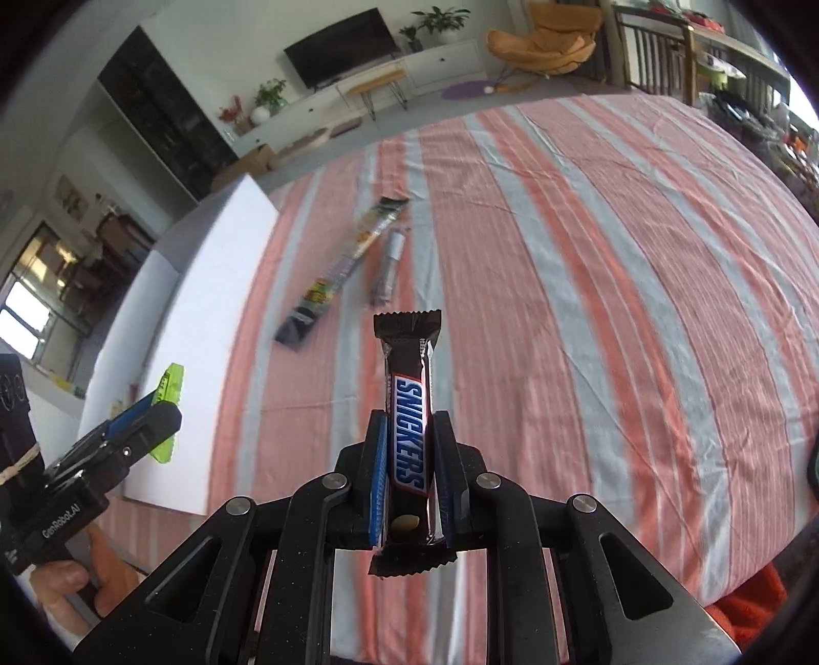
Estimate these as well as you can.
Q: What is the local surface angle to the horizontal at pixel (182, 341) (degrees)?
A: 87 degrees
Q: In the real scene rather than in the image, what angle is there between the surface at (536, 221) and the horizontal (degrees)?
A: 0 degrees
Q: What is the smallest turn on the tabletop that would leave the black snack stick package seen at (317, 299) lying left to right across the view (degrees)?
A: 57 degrees
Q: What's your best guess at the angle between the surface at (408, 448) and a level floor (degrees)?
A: 18 degrees
